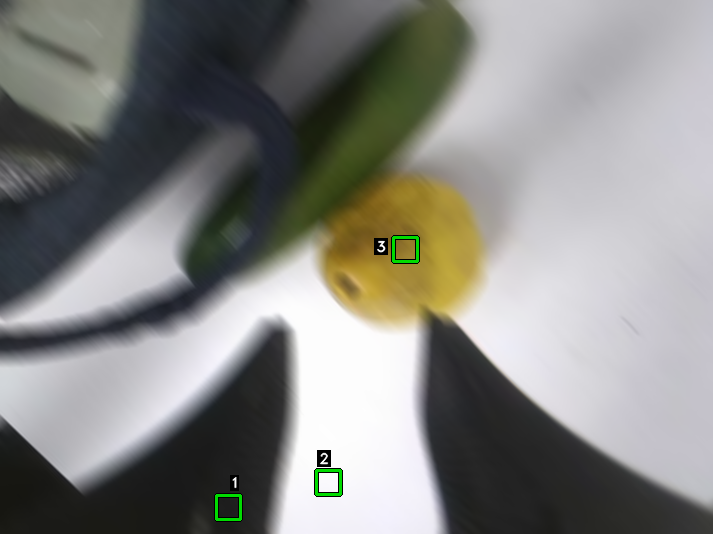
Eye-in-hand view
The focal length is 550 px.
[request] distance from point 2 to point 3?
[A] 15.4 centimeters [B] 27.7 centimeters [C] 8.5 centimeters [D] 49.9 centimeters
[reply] A
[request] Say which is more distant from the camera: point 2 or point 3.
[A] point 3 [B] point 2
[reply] B
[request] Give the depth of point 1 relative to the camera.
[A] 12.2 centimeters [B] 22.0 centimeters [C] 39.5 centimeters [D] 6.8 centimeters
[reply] D
